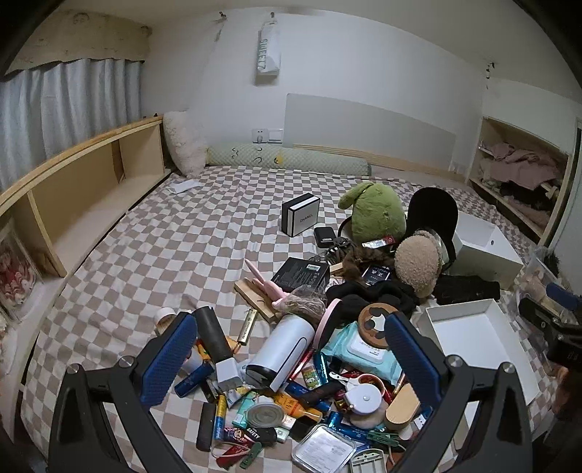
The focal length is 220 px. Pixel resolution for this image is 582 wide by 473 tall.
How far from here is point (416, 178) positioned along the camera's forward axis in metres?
1.158

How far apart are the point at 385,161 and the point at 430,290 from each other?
1.014m

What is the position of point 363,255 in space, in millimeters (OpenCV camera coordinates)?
(179, 16, 515)

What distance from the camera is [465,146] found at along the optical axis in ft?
3.593

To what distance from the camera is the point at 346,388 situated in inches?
11.67

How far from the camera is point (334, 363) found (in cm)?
32.9

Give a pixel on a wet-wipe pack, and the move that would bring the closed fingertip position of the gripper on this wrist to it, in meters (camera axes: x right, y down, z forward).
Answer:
(358,351), offset (0.120, 0.140, 0.210)

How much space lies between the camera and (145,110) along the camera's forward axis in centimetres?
95.1

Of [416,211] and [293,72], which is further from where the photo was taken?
[293,72]

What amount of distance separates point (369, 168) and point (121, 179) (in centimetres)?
134.2

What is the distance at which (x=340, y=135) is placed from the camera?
1132 millimetres

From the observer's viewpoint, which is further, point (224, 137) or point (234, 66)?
point (224, 137)

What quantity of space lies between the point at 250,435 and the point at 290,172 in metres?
1.048

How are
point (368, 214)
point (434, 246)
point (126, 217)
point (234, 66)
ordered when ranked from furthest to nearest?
point (234, 66) > point (126, 217) > point (368, 214) > point (434, 246)

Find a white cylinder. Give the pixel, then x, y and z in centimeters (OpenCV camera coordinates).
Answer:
(282, 348), at (-1.0, 15.0, 31.9)

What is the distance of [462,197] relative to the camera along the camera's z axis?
1.050 metres

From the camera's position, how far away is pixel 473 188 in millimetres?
1216

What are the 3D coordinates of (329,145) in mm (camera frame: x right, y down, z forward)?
(235, -596, 1170)

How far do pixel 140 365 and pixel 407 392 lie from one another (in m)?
0.363
